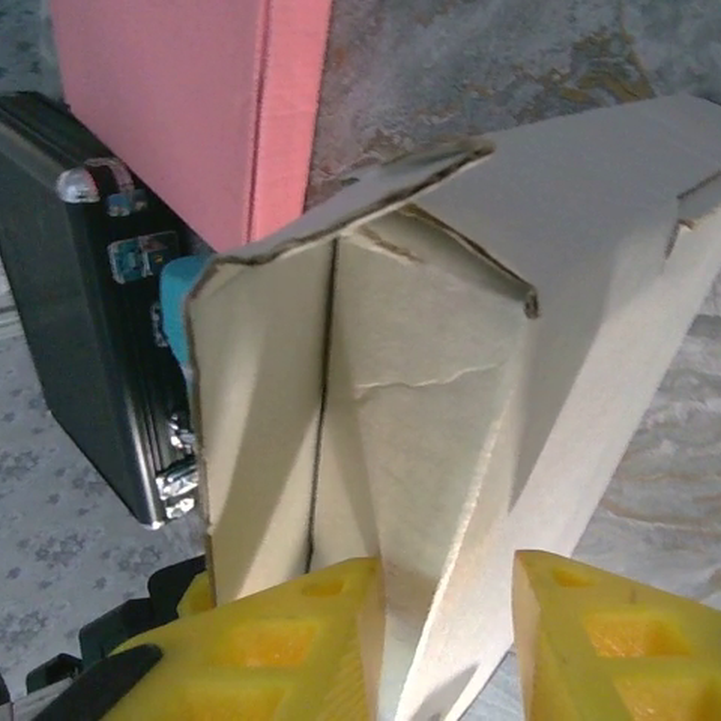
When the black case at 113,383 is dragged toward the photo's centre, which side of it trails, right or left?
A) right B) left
B
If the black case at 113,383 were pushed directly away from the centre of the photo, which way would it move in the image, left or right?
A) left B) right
A
